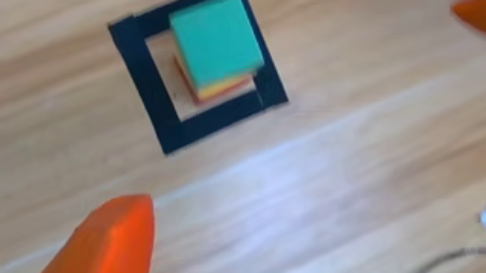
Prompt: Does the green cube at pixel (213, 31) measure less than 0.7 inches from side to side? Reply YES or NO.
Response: NO

